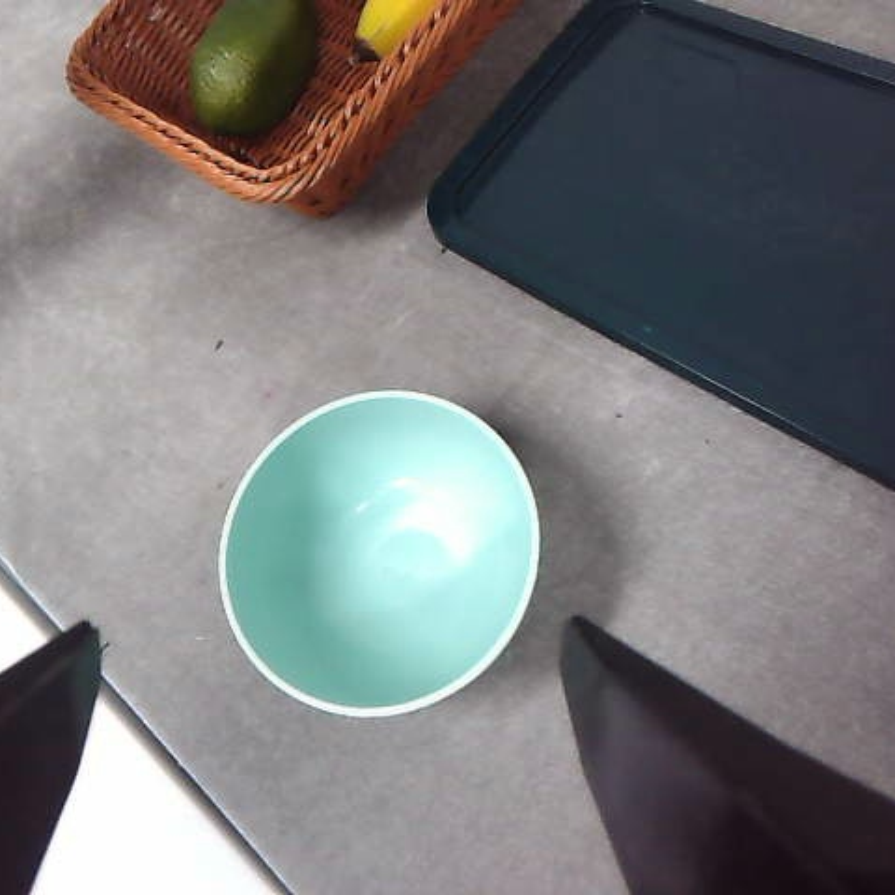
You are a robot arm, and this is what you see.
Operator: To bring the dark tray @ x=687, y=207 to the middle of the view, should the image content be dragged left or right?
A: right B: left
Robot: B: left
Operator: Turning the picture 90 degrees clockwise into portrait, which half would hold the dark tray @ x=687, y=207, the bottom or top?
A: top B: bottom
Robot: B: bottom
